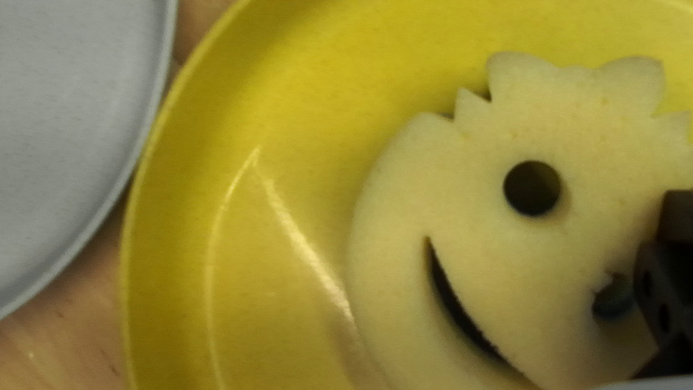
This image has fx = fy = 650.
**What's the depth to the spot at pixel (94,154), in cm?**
~21.6 cm

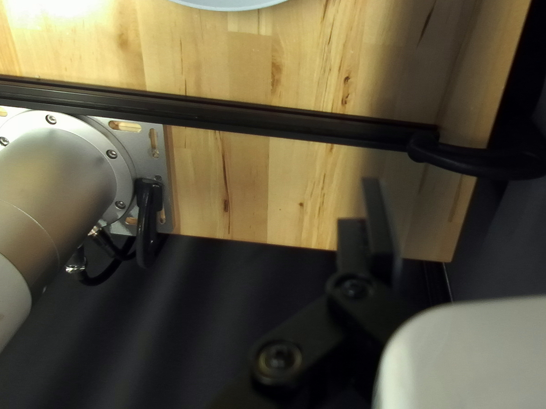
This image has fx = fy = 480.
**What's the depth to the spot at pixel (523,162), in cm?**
~36.4 cm

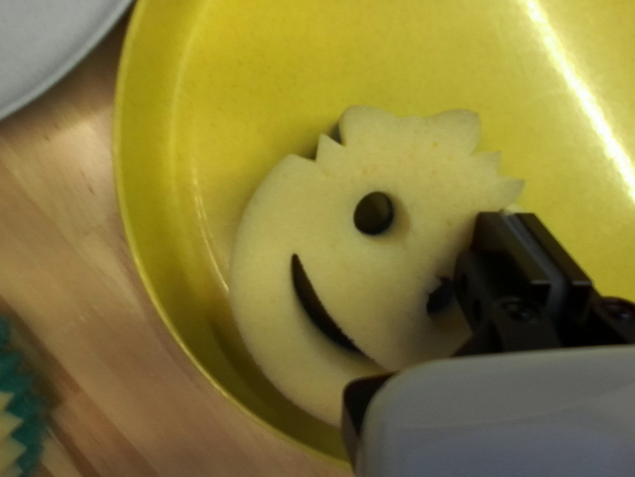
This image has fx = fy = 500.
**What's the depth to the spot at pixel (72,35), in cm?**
~17.6 cm

